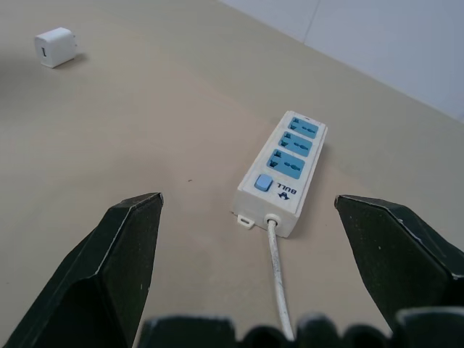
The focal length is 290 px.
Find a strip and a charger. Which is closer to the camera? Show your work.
Strip: pixel (284, 172), depth ≈ 26.4 cm
Charger: pixel (55, 46), depth ≈ 34.8 cm
Depths: 26.4 < 34.8
Answer: strip
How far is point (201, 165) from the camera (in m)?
0.30
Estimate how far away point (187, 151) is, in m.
0.32
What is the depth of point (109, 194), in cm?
26.0
